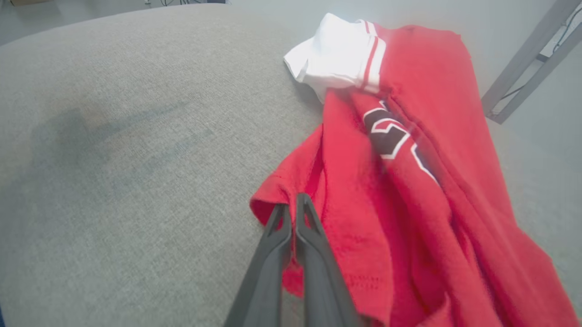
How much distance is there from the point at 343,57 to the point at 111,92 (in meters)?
0.229

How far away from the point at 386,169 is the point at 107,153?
0.692 feet

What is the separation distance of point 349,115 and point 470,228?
11.1 cm

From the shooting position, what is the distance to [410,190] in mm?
121

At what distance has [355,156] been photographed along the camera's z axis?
15.2 centimetres

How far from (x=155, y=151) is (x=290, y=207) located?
0.142 meters

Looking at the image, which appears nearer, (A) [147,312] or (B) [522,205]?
(A) [147,312]

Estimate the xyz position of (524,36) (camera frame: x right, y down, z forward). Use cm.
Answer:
(45.2, -24.4, 40.4)

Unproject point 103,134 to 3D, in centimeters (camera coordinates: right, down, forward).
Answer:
(-15.8, -2.5, 19.0)

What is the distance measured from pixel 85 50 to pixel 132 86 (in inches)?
4.82

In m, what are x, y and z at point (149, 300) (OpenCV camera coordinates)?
(-0.077, 0.076, 0.122)

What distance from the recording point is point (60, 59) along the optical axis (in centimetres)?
25.9

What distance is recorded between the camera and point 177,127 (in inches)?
7.75

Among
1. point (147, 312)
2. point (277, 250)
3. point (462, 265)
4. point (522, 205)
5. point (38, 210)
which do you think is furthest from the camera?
point (522, 205)

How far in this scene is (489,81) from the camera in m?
0.477

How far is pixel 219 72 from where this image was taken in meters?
0.260

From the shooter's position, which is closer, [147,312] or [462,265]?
[462,265]

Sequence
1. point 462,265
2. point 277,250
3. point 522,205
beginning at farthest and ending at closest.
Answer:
point 522,205 > point 462,265 > point 277,250

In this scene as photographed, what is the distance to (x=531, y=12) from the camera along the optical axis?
0.380 metres

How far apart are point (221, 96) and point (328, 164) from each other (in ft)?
0.470

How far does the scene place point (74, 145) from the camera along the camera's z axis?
0.597 ft

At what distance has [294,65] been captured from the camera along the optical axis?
261mm

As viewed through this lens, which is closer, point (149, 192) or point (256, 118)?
point (149, 192)
